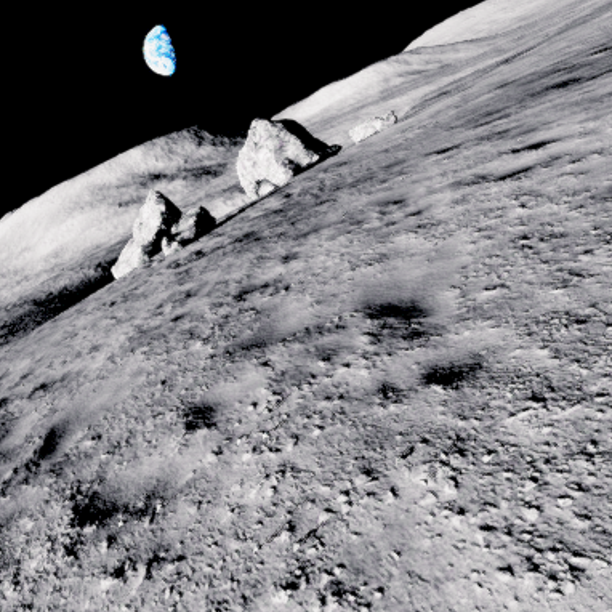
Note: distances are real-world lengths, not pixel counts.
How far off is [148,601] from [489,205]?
4949mm

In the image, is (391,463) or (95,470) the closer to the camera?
(391,463)

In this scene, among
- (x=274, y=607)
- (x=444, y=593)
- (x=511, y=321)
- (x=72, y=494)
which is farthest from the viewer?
(x=72, y=494)

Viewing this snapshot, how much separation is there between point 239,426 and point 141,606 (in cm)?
138

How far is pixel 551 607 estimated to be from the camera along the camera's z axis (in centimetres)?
194

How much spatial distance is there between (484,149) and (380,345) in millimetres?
5662

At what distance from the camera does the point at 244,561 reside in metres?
2.90

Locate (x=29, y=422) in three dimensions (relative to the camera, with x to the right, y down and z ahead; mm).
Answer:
(-3722, 1510, 7368)

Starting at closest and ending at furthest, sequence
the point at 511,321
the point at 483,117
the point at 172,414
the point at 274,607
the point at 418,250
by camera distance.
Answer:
the point at 274,607 < the point at 511,321 < the point at 172,414 < the point at 418,250 < the point at 483,117

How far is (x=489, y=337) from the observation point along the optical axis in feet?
11.6

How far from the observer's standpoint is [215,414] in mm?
4583

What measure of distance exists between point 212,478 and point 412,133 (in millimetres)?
15073

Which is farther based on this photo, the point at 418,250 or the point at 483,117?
the point at 483,117

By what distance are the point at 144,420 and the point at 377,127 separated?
29338mm

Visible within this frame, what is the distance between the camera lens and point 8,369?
44.0ft

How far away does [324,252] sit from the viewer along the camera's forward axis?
763cm

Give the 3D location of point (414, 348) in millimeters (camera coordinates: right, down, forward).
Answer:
(821, 299, 3906)

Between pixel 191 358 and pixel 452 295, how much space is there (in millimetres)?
3290

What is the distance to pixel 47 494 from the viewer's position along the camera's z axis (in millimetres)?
4812

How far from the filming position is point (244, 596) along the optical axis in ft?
8.88

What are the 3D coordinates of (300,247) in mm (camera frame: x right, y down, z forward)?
(-86, -1031, 8647)

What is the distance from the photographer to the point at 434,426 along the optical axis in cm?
303

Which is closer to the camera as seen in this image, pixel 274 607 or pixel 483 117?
pixel 274 607
